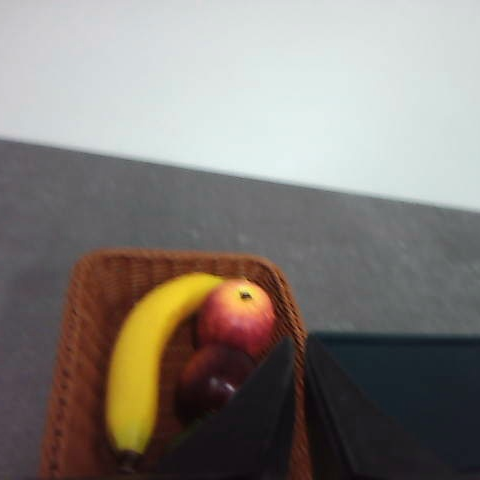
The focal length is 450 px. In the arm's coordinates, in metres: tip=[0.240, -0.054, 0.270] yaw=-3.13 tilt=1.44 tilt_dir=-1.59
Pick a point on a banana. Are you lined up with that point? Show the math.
Banana: at (150, 322)
Going straight down, the gripper lands: below the image
Error right in the image ≈ -0.086 m
Error up in the image ≈ 0.211 m
Image right, in the arm's axes = (cos(yaw), sin(yaw)) = (cos(-3.13), sin(-3.13)) = (-1.000, -0.012)
Image up, in the arm's axes = (-sin(yaw), cos(yaw)) = (0.012, -1.000)
Move = error right × image right + error up × image up = -0.086 × (-1.000, -0.012) + 0.211 × (0.012, -1.000) = (0.089, -0.210) m
New position = tip + move = (0.240, -0.054) + (0.089, -0.210) = (0.329, -0.264) m
Length of the move = √(0.089² + (-0.210)²) = 0.228 m
Lined up (within 0.02 m)? 0.228 ≥ 0.02, so no
